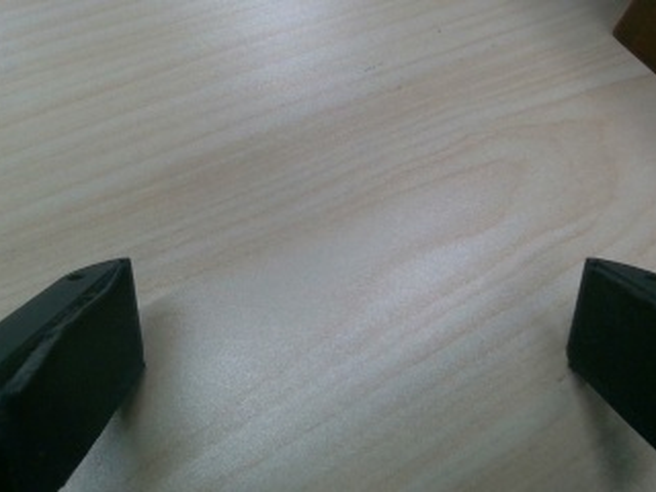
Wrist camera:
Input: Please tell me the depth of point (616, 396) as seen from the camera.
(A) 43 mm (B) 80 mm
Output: (B) 80 mm
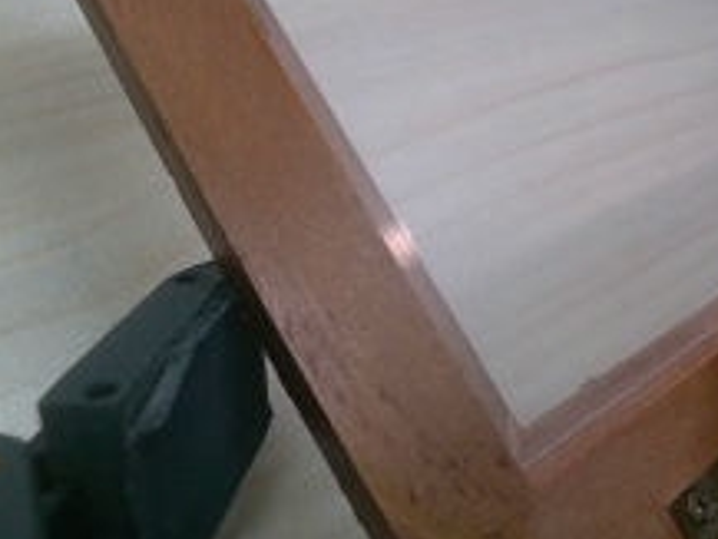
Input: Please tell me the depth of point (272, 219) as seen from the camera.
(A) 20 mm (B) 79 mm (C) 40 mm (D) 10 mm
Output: (B) 79 mm
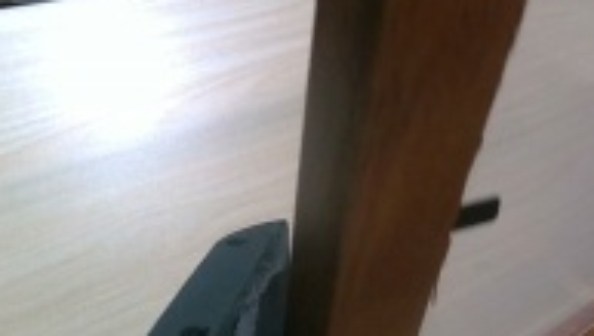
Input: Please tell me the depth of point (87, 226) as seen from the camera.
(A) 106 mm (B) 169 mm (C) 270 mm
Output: (C) 270 mm
